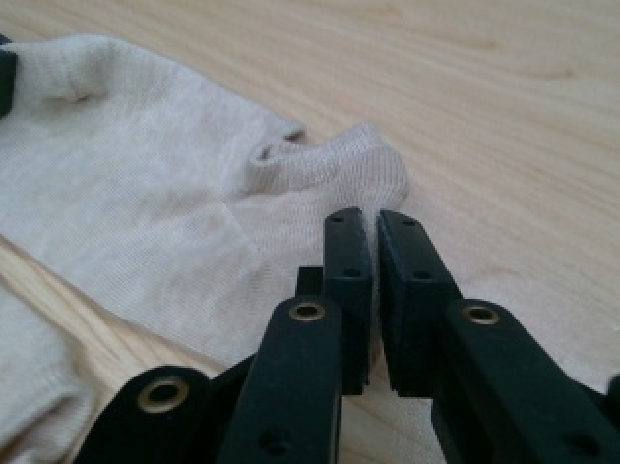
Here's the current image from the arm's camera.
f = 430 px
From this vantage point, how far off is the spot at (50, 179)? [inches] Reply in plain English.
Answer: In camera coordinates, the spot at (50, 179) has a depth of 5.6 in.
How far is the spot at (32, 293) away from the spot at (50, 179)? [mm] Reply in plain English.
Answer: Between the spot at (32, 293) and the spot at (50, 179), the distance is 37 mm.
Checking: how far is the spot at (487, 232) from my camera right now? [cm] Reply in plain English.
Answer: The spot at (487, 232) lies at roughly 12.8 cm from the camera.
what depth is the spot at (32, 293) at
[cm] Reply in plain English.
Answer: The range from the camera to the spot at (32, 293) is 13.2 cm.
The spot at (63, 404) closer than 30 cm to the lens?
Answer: Yep
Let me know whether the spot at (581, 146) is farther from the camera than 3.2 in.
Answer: Yep
